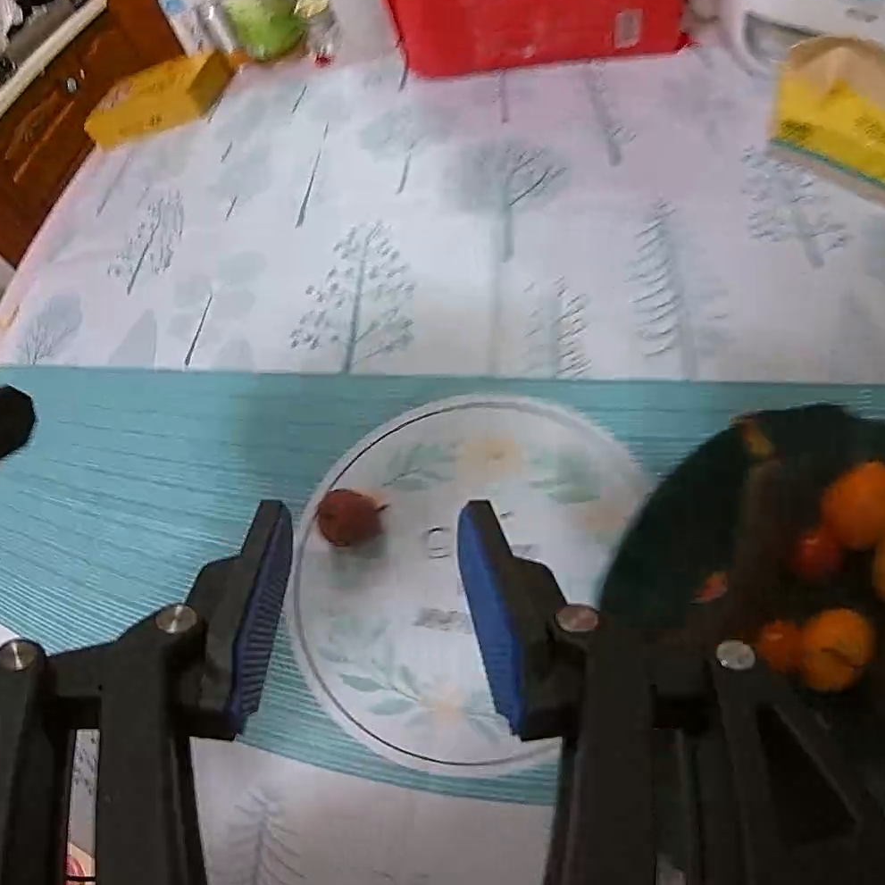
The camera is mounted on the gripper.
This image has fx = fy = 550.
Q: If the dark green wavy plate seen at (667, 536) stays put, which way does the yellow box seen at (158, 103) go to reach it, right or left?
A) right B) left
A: A) right
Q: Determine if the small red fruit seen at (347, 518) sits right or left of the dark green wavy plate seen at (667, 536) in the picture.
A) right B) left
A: B) left
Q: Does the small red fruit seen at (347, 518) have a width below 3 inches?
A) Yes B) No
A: A) Yes
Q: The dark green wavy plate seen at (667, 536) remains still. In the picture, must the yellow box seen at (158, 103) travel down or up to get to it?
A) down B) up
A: A) down
